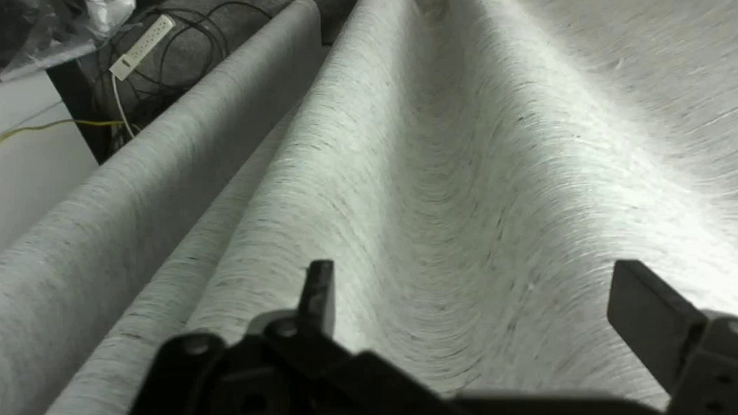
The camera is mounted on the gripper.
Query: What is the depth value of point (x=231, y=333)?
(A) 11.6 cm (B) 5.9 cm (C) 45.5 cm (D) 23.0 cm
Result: D
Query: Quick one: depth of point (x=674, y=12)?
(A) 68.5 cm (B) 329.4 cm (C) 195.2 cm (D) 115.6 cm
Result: A
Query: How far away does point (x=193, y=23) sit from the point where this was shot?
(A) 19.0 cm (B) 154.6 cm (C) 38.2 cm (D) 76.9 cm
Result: B
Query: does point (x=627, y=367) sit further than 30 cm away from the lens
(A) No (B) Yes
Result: A
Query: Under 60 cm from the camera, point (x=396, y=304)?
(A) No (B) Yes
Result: B
